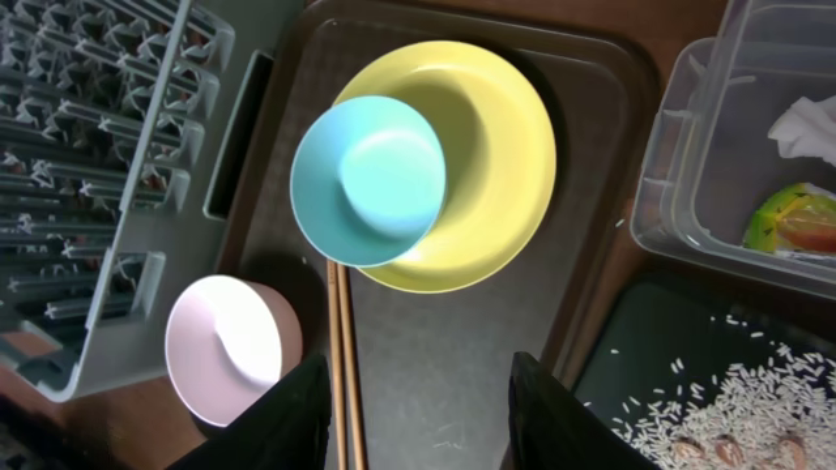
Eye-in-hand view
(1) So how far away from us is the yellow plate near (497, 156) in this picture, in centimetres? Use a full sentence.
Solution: The yellow plate near (497, 156) lies at roughly 30.9 cm from the camera.
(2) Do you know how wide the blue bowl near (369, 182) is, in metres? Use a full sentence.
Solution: In reality, the blue bowl near (369, 182) is 0.115 m wide.
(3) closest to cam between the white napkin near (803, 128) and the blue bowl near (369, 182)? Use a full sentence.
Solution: When the white napkin near (803, 128) and the blue bowl near (369, 182) are compared by distance to the camera, the closer is the white napkin.
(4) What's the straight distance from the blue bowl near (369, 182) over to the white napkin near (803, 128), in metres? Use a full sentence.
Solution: As the crow flies, the blue bowl near (369, 182) to the white napkin near (803, 128) is 0.273 m.
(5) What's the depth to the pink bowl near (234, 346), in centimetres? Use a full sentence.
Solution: The pink bowl near (234, 346) lies at roughly 37.9 cm from the camera.
